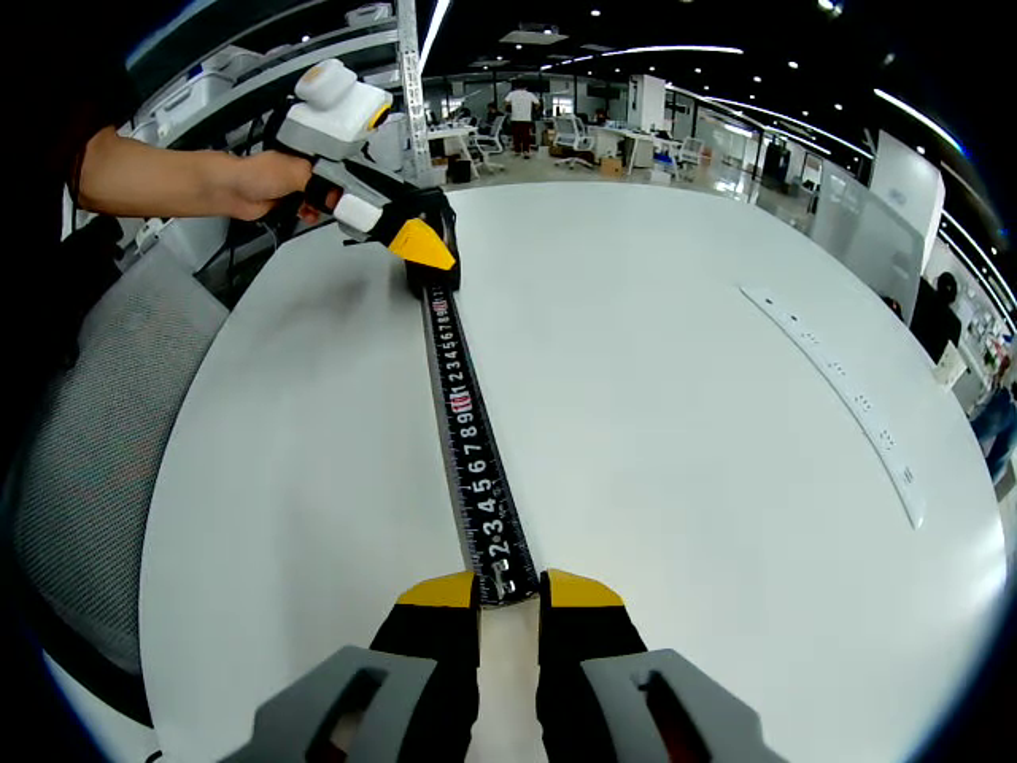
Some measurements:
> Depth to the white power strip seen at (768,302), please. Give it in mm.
275
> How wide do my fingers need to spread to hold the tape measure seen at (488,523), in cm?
2.4
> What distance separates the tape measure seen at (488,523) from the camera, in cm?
12.2
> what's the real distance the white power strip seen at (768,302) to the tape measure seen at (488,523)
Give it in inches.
14.2
